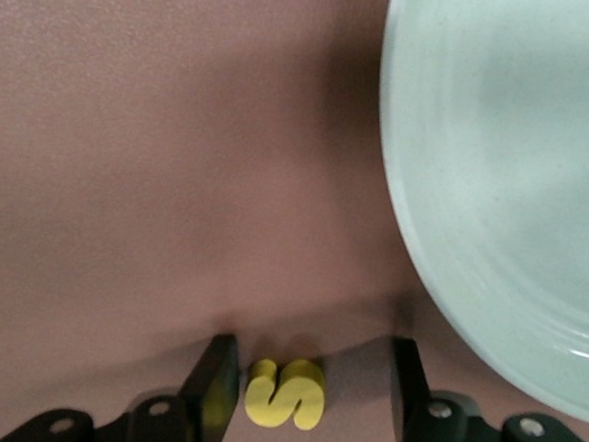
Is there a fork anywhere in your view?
No, there is no fork in view.
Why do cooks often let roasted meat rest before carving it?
Resting helps the meat hold on to its juices, so less runs out when it is cut.
In the image from the wrist camera, what shift lines the gripper up on the green plate seen at [581, 129]? A rough figure will do. Use a full sentence.
To aim the arm at the green plate seen at [581, 129], jog it 7 cm right and 8 cm up.
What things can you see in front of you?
A pale green plate, a yellow curvy letter-like piece, black gripper fingers and a pinkish-brown surface.
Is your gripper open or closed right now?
My gripper is open, with a wide gap between its two fingers.
